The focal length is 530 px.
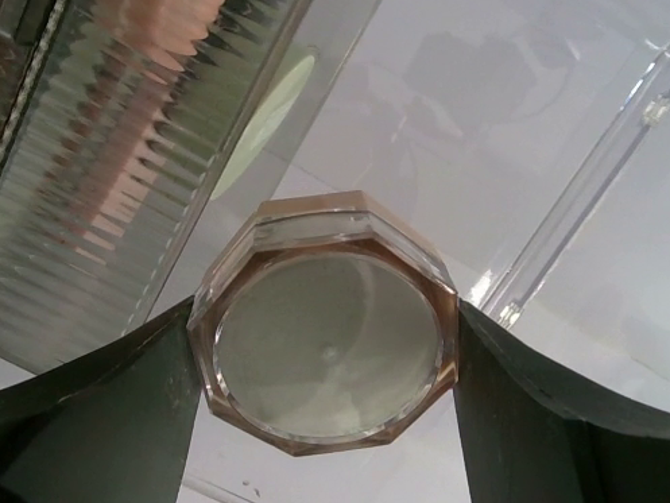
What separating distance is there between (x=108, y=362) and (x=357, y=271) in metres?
0.064

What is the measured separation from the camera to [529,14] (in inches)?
11.04

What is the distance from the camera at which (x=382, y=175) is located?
12.28 inches

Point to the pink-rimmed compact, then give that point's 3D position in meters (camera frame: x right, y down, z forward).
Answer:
[324,314], at (-0.003, 0.016, 0.137)

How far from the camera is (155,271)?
0.134 meters

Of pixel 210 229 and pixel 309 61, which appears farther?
pixel 210 229

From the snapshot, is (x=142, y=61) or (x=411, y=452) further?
(x=411, y=452)

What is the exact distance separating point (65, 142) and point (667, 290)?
43.1 cm

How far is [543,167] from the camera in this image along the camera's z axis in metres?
0.312

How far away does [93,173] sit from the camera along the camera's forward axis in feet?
0.399

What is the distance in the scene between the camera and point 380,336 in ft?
0.448

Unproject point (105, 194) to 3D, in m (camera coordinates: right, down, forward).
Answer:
(-0.053, -0.013, 0.123)

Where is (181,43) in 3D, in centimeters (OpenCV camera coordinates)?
(-3.4, -4.5, 11.5)

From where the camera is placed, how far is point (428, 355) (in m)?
0.130

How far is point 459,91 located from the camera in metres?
0.294

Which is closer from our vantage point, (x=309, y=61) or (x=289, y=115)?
(x=309, y=61)

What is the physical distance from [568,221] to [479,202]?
61 millimetres

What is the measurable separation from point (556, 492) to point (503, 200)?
0.896 feet
